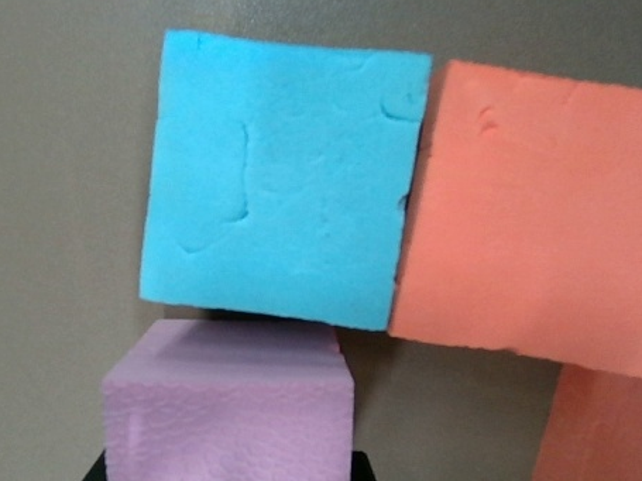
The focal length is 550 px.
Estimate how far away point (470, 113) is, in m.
0.12
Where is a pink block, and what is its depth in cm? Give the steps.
Location: (229, 413)
Endpoints: (107, 464), (349, 466)
Size in pixels = sqrt((349 - 107)^2 + (466 - 464)^2) = 242 px
True size ≈ 5.6 cm
Distance from the camera = focal length * true size / size in pixels = 550 * 5.6 / 242 = 12.7 cm
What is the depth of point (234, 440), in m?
0.12
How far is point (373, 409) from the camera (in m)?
0.19
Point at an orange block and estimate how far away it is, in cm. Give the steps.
Location: (558, 188)
Endpoints: (534, 354), (578, 81)
Size in pixels = sqrt((578 - 534)^2 + (354 - 81)^2) = 277 px
True size ≈ 5.9 cm
Distance from the camera = focal length * true size / size in pixels = 550 * 5.9 / 277 = 11.7 cm
